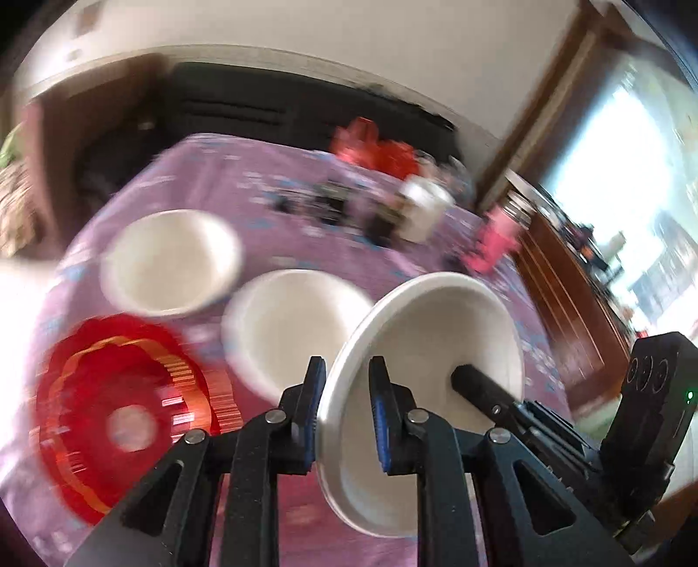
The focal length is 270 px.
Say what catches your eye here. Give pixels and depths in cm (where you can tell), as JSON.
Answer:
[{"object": "pink bottle", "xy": [497, 240], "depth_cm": 47.3}, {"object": "red bag", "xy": [371, 148], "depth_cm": 104.1}, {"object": "purple tablecloth", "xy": [262, 183], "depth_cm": 47.0}, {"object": "wooden cabinet", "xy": [567, 305], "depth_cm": 83.1}, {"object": "white jar", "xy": [423, 210], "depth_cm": 45.8}, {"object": "red patterned plate", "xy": [118, 415]}]

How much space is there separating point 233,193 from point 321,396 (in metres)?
0.441

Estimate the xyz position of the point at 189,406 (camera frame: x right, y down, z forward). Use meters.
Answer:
(-0.141, 0.099, 0.191)

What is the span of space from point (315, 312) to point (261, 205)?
0.789 feet

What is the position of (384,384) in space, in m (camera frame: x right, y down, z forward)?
(0.013, 0.034, 0.097)

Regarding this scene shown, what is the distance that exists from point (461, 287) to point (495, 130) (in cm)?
203.3

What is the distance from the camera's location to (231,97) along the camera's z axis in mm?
1020

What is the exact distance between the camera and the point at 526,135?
120.2cm

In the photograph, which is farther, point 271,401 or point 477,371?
point 271,401

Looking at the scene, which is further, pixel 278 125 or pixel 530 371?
pixel 278 125

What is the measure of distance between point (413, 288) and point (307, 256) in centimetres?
29.5

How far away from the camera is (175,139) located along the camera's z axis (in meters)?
1.043

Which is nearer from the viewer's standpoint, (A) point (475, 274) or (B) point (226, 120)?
(A) point (475, 274)

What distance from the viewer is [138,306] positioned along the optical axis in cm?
19.8

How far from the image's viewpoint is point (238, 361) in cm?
25.9

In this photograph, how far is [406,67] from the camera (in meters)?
1.160

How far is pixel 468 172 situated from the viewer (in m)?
1.708

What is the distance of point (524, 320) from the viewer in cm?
49.8
